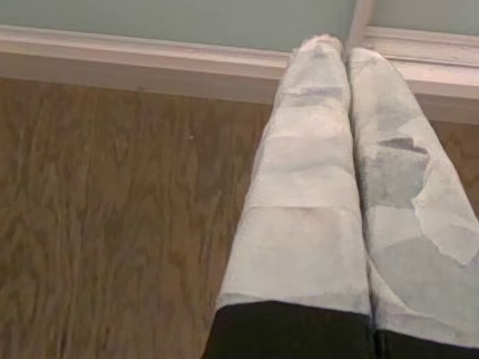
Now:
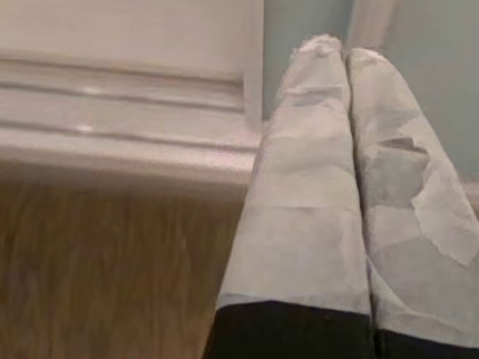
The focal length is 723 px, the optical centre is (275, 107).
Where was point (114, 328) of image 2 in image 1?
[127, 210]
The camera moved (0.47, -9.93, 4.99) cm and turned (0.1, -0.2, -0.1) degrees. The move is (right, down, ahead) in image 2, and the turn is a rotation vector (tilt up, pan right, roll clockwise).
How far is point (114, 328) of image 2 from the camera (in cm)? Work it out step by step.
Match in image 1: (127, 210)
Lens distortion: small
Without the rotation = (127, 210) rotated by (-0.1, 0.2, 0.1) degrees = (129, 211)
Parallax in y = 211 - 328 = -117 px
Pixels from centre = 211 - 107 = 104 px
Depth = (focal length × move down - pixels from centre × move ahead) / parallax = (723 × (-9.93) - 104 × 4.99) / (-117) = (-7179.39 - 518.96) / (-117) = -7698.35 / (-117) = 65.8 cm
